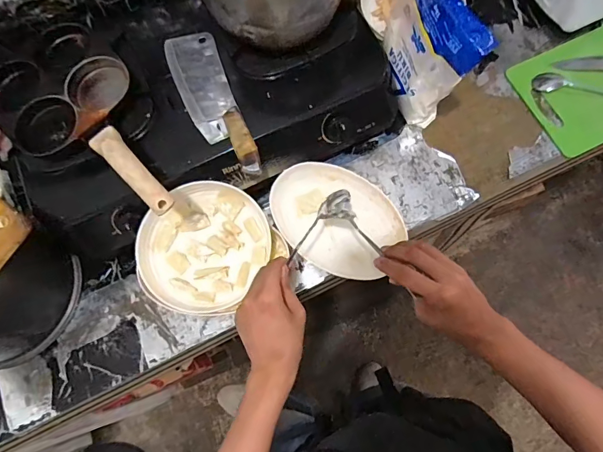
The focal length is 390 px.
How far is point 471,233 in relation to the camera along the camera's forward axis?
1412mm

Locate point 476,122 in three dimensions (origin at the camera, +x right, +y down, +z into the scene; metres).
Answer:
(0.313, -0.185, 0.660)

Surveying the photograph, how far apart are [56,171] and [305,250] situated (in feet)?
1.284

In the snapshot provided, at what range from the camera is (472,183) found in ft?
2.093

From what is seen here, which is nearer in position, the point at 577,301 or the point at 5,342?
the point at 5,342

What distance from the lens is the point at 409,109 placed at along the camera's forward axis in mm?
644

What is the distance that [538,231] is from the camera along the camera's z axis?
1.384m

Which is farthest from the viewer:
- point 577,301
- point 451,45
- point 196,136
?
point 577,301

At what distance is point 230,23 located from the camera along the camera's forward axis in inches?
21.42

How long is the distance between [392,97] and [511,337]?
0.428 meters

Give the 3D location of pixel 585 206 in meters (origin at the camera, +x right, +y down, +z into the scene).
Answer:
(1.092, -0.077, 1.385)

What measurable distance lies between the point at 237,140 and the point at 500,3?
1.968ft

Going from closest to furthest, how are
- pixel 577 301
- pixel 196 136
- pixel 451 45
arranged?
1. pixel 451 45
2. pixel 196 136
3. pixel 577 301

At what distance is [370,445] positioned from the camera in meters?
0.360

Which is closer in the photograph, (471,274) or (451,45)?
(451,45)

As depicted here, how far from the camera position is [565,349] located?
4.139 ft

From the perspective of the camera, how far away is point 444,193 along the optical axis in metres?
0.637

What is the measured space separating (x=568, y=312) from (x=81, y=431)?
5.452ft

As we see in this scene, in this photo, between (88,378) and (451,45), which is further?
(88,378)

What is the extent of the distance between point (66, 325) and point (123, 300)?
9.8cm

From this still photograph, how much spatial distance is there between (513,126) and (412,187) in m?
0.215

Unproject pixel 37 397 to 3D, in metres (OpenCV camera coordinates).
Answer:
(-0.406, 0.267, 0.643)

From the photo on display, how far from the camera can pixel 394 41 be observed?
0.604m
